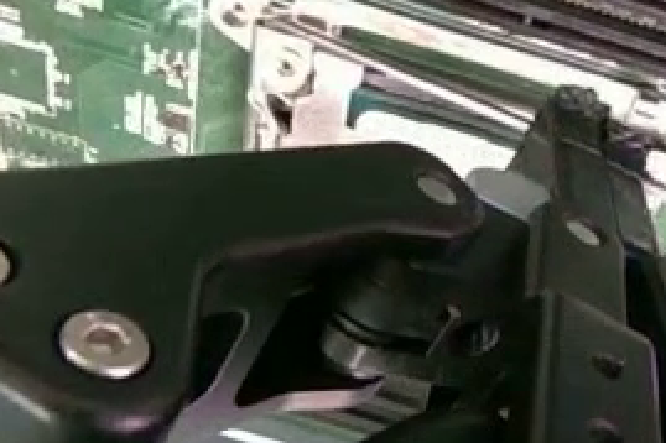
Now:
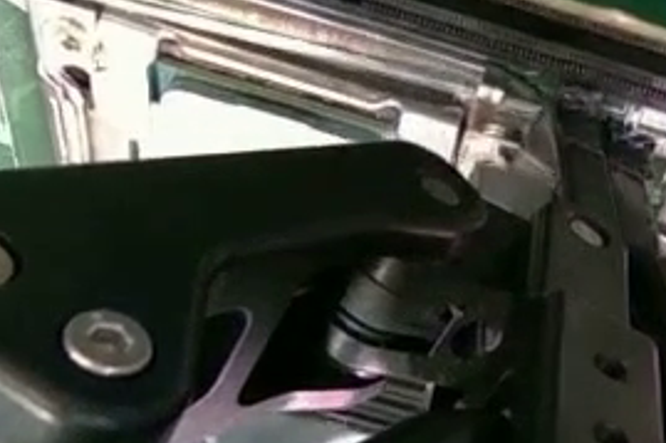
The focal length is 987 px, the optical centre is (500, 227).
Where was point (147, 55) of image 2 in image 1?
[352, 82]
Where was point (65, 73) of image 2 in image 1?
[268, 102]
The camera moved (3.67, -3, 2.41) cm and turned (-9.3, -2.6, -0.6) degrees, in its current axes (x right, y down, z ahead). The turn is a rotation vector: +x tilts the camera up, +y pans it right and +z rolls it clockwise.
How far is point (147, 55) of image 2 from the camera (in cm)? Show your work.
In image 1: (352, 82)
Lens distortion: small
Without the rotation = (352, 82) rotated by (9.3, 2.6, 0.6) degrees = (395, -87)
Shift in x = 395 − 147 = 248 px
Pixels from centre = 395 − 500 = -105 px
Depth = (focal length × move right − pixels from centre × move ahead) / shift = (987 × 3.67 − (-105) × 2.41) / 248 = (3622.29 − (-253.05)) / 248 = 3875.34 / 248 = 15.6 cm
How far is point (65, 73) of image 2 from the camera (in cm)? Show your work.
In image 1: (268, 102)
Lens distortion: small
Without the rotation = (268, 102) rotated by (9.3, 2.6, 0.6) degrees = (310, -66)
Shift in x = 310 − 65 = 245 px
Pixels from centre = 310 − 500 = -190 px
Depth = (focal length × move right − pixels from centre × move ahead) / shift = (987 × 3.67 − (-190) × 2.41) / 245 = (3622.29 − (-457.9)) / 245 = 4080.19 / 245 = 16.7 cm
